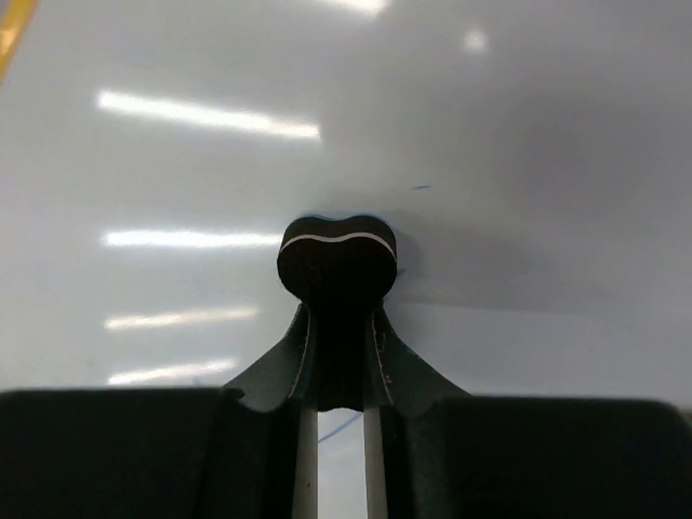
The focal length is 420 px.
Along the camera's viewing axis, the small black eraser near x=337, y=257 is 0.13 m out.
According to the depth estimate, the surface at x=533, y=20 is 0.13 m from the camera.
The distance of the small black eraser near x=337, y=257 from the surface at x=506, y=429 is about 0.10 m.
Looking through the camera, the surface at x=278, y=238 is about 0.16 m away.
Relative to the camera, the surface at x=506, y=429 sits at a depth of 0.03 m.
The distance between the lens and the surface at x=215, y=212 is 0.16 m.
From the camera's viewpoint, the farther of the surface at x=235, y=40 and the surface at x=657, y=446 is the surface at x=235, y=40.
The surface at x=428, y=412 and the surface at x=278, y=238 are 0.13 m apart.
